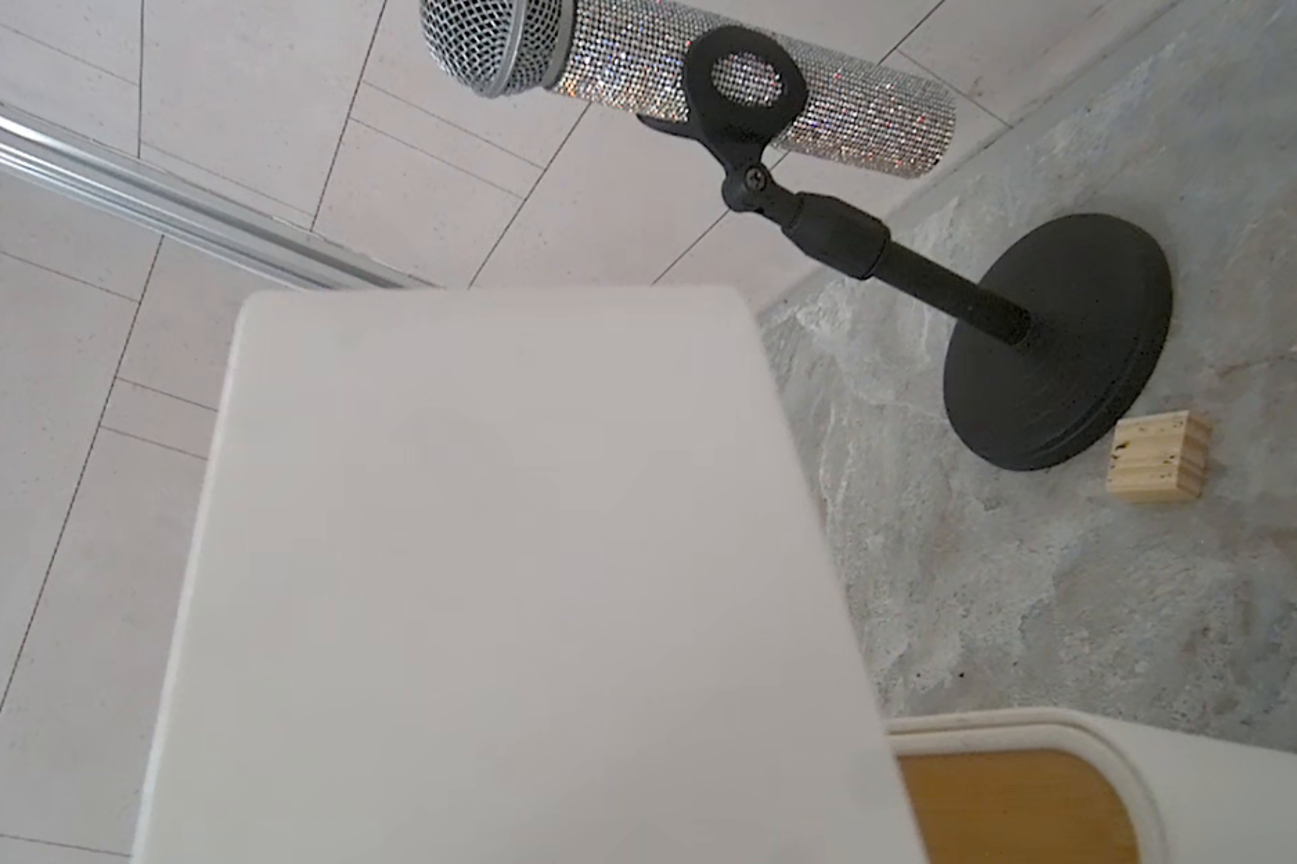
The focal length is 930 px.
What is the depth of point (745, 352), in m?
0.099
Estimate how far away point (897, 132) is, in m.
0.394
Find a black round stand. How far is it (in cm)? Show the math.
Pixel: (1067, 312)
Edges: (722, 169), (1143, 385)
Size in pixels = sqrt((1143 - 722)^2 + (385 - 169)^2) = 473 px
Real size ≈ 19.7 cm
Depth = focal length * real size / size in pixels = 930 * 19.7 / 473 = 38.7 cm
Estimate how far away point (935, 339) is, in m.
0.520
